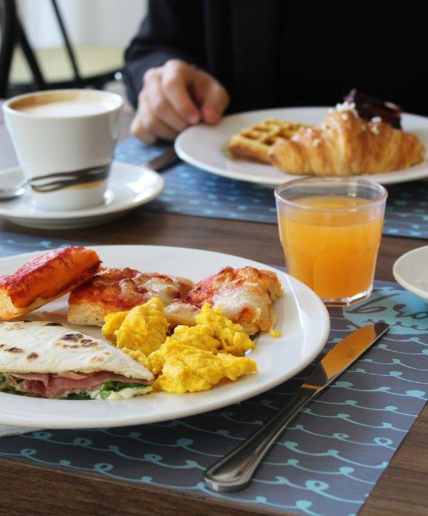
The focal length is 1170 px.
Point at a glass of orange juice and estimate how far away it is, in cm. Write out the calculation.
Location: (332, 234)
Edge pixels: (320, 179), (346, 305)
Apparent size = sqrt((346 - 320)**2 + (305 - 179)**2) = 129 px
Actual size ~ 9.5 cm
Distance = focal length * actual size / apparent size = 1170 * 9.5 / 129 = 86.2 cm
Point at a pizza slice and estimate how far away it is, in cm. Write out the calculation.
Location: (121, 293)
Edge pixels: (69, 305), (192, 282)
Apparent size = sqrt((192 - 69)**2 + (305 - 282)**2) = 125 px
Actual size ~ 8.4 cm
Distance = focal length * actual size / apparent size = 1170 * 8.4 / 125 = 78.6 cm
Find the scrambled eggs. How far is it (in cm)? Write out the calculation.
Location: (182, 346)
Edge pixels: (102, 330), (256, 365)
Apparent size = sqrt((256 - 102)**2 + (365 - 330)**2) = 158 px
Actual size ~ 9.8 cm
Distance = focal length * actual size / apparent size = 1170 * 9.8 / 158 = 72.6 cm
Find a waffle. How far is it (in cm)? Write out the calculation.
Location: (261, 139)
Edge pixels: (230, 152), (309, 125)
Apparent size = sqrt((309 - 230)**2 + (152 - 125)**2) = 83 px
Actual size ~ 8.6 cm
Distance = focal length * actual size / apparent size = 1170 * 8.6 / 83 = 121.2 cm
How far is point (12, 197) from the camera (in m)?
1.071
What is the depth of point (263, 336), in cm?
74.9
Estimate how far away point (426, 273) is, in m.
0.856
